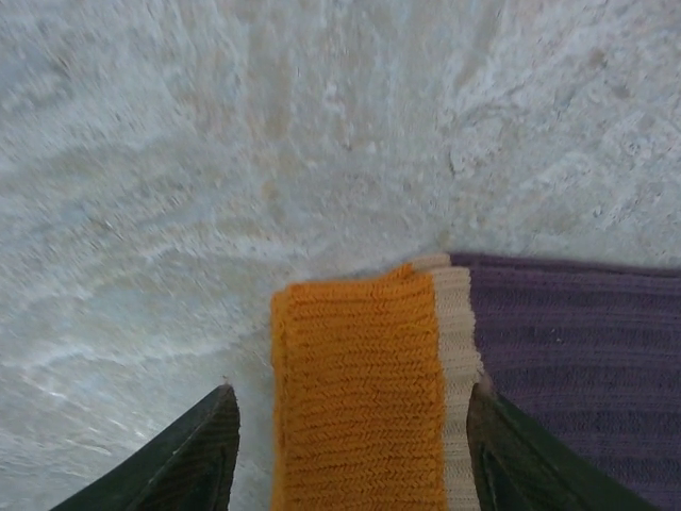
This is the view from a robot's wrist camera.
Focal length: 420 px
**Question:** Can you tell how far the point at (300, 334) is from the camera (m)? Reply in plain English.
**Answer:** Looking through the camera, the point at (300, 334) is about 0.116 metres away.

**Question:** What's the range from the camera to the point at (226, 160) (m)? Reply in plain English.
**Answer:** The z-distance from the camera to the point at (226, 160) is 0.133 metres.

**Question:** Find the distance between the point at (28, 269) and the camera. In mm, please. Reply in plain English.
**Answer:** The point at (28, 269) sits 127 millimetres from the camera.

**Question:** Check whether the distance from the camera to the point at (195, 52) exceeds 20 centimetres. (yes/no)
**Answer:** No.

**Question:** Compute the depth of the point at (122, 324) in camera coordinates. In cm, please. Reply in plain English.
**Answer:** From the lens, the point at (122, 324) is about 12.6 centimetres away.

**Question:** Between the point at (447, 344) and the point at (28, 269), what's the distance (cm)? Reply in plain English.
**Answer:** Measured in 3D, the distance from the point at (447, 344) to the point at (28, 269) is 12.9 centimetres.

